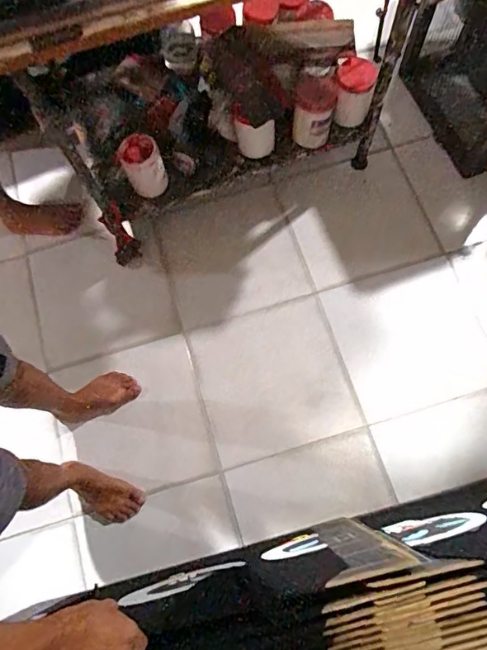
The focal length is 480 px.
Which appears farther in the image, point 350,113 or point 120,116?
point 120,116

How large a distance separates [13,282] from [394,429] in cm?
118.9

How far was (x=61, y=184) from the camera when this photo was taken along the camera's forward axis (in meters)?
1.570

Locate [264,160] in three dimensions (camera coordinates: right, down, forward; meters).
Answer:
(0.059, -0.466, 1.360)

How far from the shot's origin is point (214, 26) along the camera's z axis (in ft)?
4.360

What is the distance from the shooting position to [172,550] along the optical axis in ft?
3.873

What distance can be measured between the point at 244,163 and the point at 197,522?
986 mm

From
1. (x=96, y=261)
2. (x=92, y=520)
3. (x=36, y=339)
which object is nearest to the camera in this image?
(x=92, y=520)

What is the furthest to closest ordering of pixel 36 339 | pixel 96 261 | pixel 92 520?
1. pixel 96 261
2. pixel 36 339
3. pixel 92 520

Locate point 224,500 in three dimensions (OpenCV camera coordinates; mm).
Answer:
(-51, 456, 1227)

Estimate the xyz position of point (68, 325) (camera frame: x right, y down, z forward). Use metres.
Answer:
(-0.519, 0.003, 1.406)

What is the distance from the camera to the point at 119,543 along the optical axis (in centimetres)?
118.8

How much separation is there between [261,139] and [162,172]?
0.957ft

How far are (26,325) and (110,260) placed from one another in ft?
1.063

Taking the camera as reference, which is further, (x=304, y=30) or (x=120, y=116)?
(x=120, y=116)

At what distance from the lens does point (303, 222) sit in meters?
1.491

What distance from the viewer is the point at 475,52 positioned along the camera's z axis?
1575 mm

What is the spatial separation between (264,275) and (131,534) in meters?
0.813

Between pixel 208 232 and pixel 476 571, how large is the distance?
3.715ft

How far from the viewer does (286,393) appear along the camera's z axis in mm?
1319

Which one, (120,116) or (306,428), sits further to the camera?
(120,116)

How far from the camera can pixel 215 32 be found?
1.334 meters

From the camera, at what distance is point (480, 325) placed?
4.459ft
